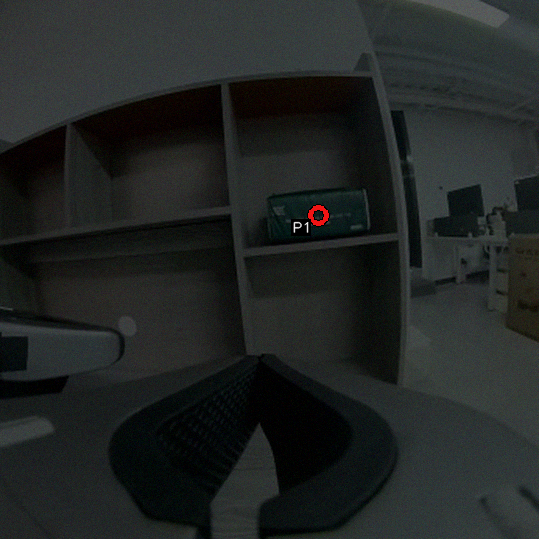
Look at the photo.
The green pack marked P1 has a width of eight centimetres.
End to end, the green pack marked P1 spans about seventeen centimetres.
